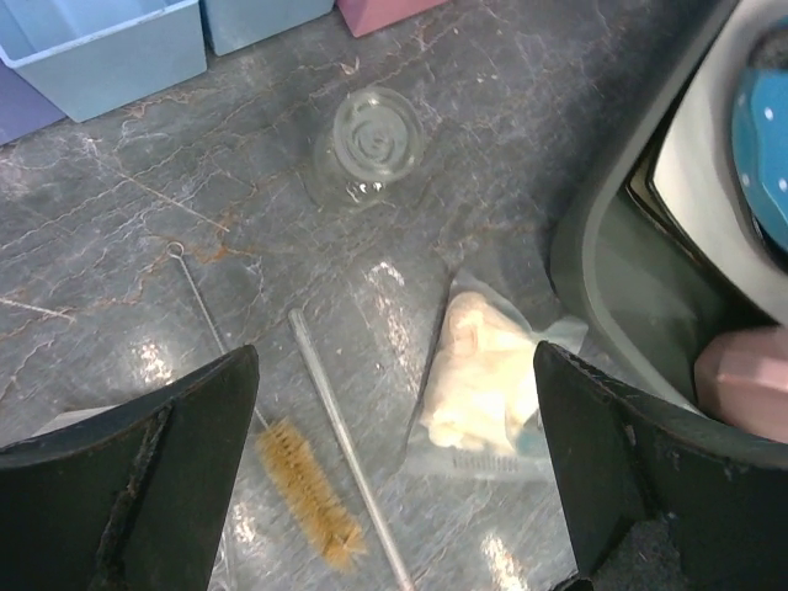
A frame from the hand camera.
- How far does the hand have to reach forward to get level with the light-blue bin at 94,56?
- approx. 11.5 cm
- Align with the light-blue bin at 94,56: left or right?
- left
